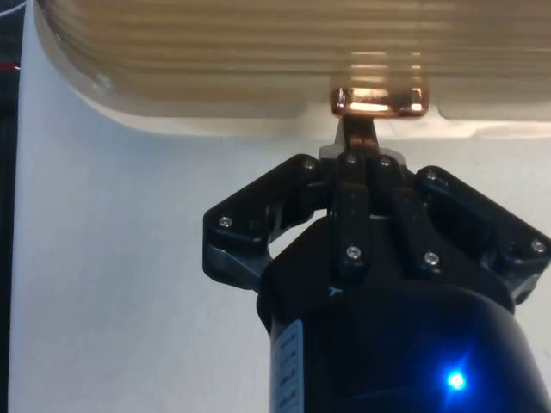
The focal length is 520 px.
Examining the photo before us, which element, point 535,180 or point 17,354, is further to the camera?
point 17,354

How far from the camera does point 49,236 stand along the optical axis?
0.486m

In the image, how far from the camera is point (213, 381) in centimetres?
54.2

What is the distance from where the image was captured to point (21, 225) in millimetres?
483

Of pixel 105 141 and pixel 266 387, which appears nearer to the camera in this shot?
pixel 105 141

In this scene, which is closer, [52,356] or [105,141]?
[105,141]

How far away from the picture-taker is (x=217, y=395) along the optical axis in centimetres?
54.8

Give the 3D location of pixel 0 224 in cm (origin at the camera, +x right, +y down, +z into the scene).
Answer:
(-25.1, 0.8, 48.0)

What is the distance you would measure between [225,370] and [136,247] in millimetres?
159

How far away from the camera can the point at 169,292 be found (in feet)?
1.661

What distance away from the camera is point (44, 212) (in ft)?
1.568

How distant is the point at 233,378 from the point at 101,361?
0.442 ft

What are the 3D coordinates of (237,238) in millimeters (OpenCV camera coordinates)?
(-12, 7, 152)

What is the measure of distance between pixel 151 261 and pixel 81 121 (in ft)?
0.462

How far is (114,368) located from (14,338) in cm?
10.2

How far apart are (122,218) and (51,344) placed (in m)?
0.158

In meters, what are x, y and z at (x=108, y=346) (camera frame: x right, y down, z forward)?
(-0.169, 0.131, 0.527)

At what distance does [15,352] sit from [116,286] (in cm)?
13.2

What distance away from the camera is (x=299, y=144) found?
460 mm

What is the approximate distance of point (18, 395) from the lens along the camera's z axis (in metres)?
0.547

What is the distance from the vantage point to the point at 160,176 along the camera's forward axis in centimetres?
46.7
